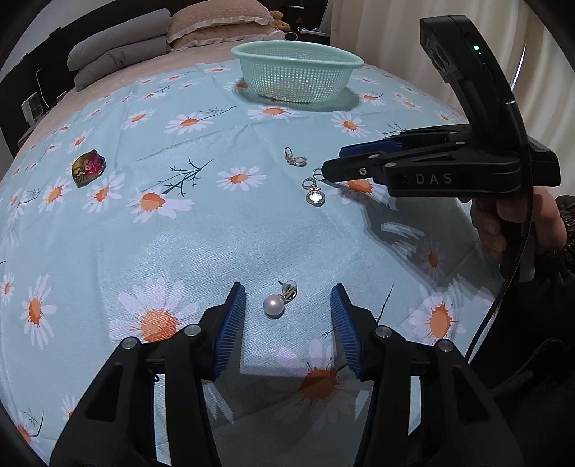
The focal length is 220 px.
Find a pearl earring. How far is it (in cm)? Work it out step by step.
Position in the image: (274, 304)
Edges: (267, 315), (292, 280)
Size in pixels = √((292 - 267)² + (315 - 280)²) = 43 px
Actual size ≈ 2.5 cm
Distance from the camera = focal length × actual size / size in pixels = 220 × 2.5 / 43 = 12.8 cm
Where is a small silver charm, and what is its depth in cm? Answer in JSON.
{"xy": [294, 161], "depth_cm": 19.3}
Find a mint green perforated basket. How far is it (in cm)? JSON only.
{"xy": [284, 70], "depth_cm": 22.1}
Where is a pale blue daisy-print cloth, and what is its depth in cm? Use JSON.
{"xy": [196, 205], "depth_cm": 15.3}
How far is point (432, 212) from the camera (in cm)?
17.5
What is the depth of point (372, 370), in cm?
6.3
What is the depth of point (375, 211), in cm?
16.4
